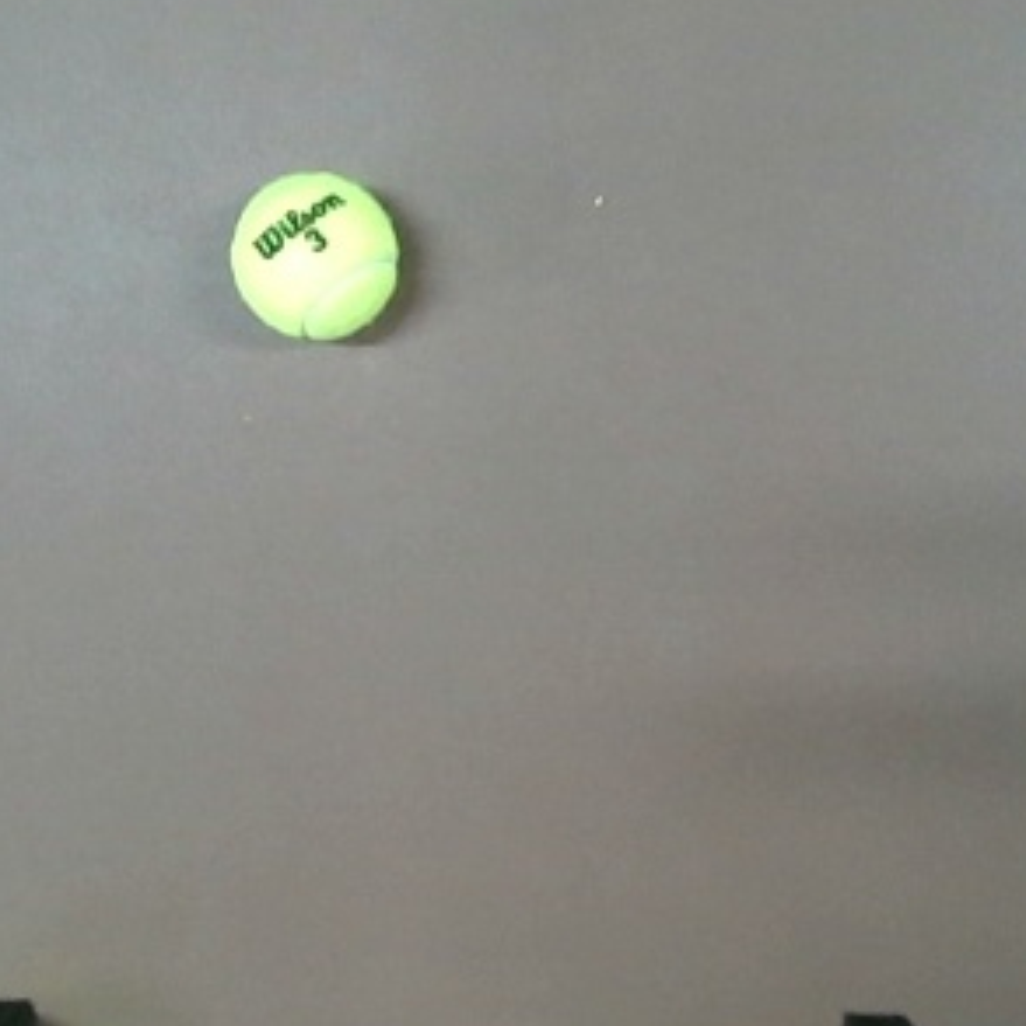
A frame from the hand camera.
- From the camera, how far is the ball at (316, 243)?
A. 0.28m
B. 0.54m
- B
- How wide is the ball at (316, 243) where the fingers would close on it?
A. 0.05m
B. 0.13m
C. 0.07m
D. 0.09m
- C
